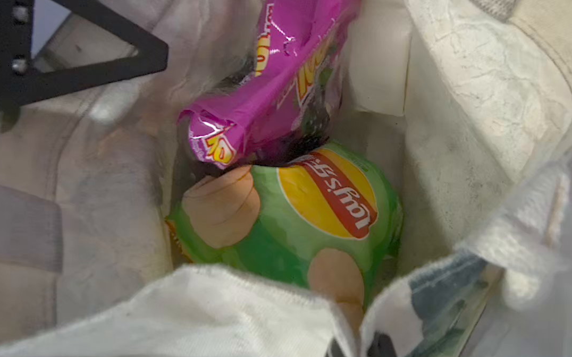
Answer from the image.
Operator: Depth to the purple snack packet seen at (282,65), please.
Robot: 8.2 in
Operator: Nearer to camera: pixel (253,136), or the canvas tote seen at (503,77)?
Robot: the canvas tote seen at (503,77)
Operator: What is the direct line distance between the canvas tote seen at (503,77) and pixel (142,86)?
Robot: 8.0 in
